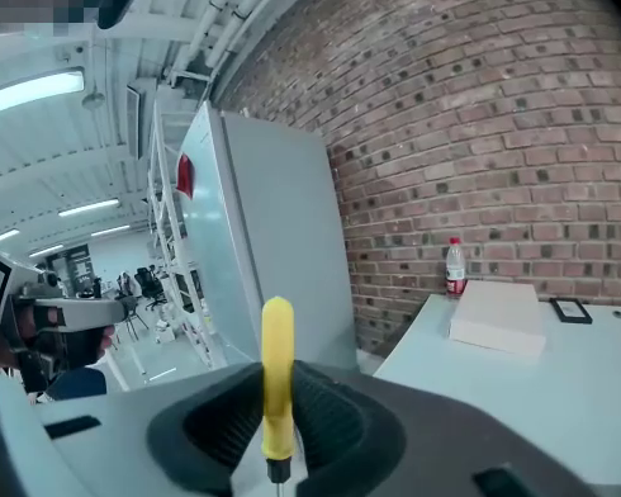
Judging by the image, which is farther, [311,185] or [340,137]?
[340,137]

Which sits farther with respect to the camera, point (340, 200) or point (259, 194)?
point (340, 200)

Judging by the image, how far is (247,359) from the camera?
616mm

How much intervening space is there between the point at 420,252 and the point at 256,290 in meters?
0.642

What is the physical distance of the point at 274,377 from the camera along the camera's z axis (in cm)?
9.4

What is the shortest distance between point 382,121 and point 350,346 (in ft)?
3.388

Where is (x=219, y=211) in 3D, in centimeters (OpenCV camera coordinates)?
(-25.3, -11.1, 50.4)

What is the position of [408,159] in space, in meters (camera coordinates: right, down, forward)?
(0.384, -0.347, 0.698)

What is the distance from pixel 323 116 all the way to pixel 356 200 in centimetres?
46.4

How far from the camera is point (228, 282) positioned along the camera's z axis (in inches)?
22.46

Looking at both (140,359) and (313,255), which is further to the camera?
(140,359)

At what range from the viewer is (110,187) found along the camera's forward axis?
7.968 feet

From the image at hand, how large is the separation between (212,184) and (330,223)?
492 millimetres

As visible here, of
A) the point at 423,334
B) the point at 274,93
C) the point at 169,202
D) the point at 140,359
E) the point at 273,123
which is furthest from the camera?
the point at 140,359

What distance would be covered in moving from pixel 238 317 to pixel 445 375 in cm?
59.9

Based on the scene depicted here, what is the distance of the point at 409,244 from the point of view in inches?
30.09

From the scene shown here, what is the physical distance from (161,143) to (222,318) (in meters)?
0.944

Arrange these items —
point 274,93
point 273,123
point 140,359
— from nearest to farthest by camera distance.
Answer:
1. point 273,123
2. point 274,93
3. point 140,359

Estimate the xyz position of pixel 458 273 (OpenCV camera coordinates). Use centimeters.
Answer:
(51.2, 7.2, 59.3)

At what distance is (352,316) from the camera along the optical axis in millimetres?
917

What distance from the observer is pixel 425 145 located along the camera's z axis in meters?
0.644

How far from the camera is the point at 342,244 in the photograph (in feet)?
2.898

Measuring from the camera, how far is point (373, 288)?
911mm
